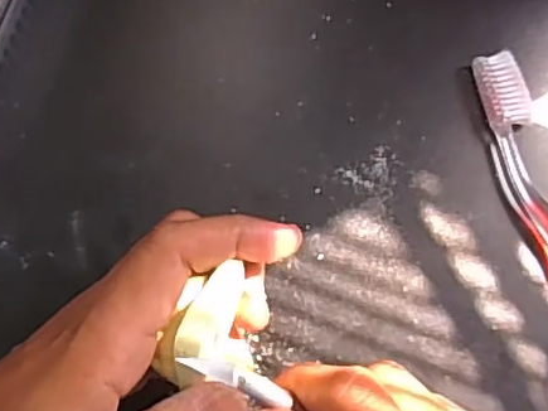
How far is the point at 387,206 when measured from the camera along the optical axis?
13.87 inches

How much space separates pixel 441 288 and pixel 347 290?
0.141 ft

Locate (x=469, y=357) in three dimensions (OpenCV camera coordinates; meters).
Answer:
(0.082, 0.064, 0.340)

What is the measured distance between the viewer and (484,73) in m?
0.362

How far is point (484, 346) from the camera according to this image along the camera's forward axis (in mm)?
344

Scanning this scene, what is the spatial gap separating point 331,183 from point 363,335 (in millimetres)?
69

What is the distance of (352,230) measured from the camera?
1.141ft

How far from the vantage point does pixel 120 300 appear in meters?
0.247

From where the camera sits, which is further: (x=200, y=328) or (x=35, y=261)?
(x=35, y=261)

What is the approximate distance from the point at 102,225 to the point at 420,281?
14.6 centimetres

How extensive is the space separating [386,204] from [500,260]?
5.4 cm

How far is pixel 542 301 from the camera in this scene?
1.143 ft

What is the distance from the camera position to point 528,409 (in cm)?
34.0

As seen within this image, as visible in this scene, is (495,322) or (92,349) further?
(495,322)

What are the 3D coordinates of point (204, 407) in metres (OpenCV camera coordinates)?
(-0.025, 0.067, 0.256)

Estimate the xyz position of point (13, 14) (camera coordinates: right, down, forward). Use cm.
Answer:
(-13.4, -9.8, 35.6)

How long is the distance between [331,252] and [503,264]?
0.075 m

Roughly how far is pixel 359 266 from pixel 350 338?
32 millimetres

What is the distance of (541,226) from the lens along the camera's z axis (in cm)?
35.3

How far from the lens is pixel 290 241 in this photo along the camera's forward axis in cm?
27.4
